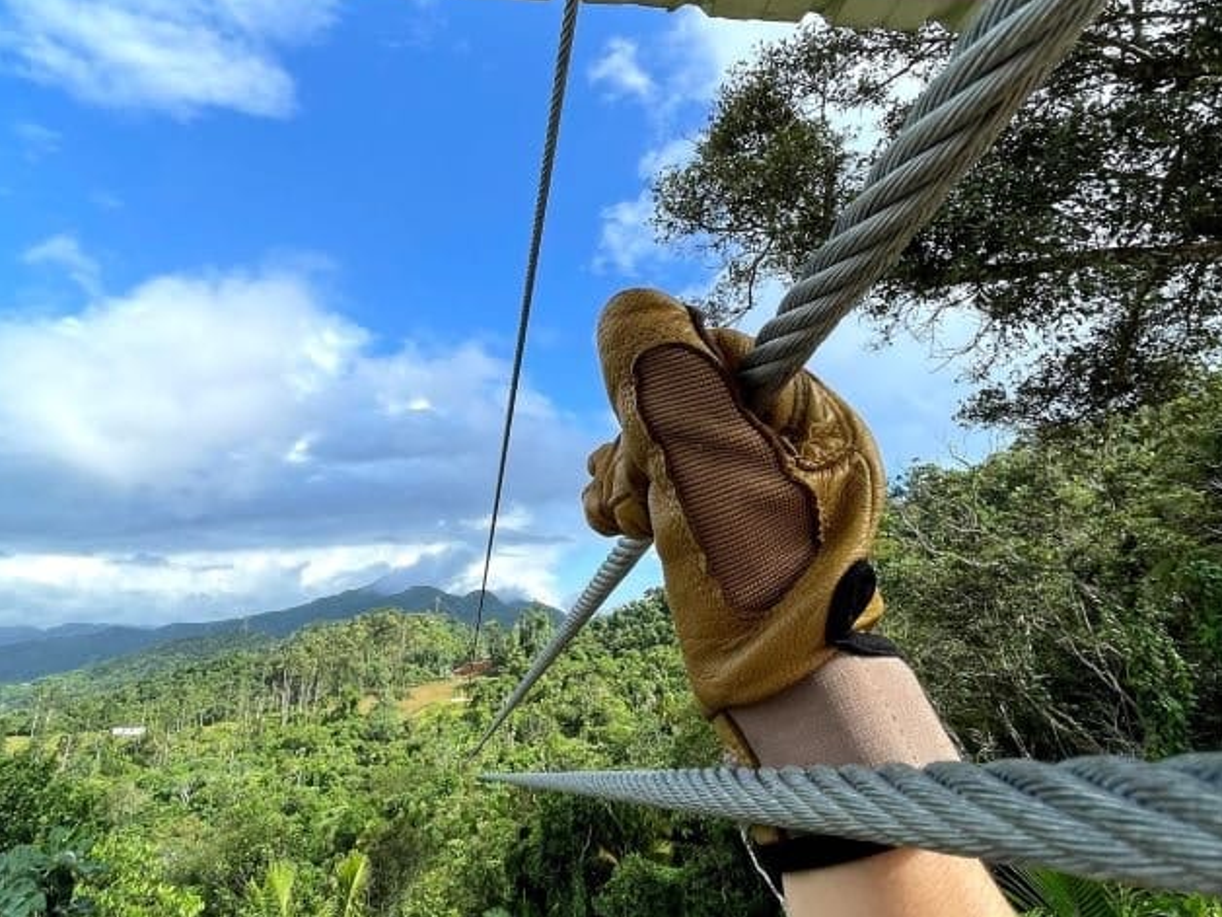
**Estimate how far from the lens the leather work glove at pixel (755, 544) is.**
29.5 centimeters

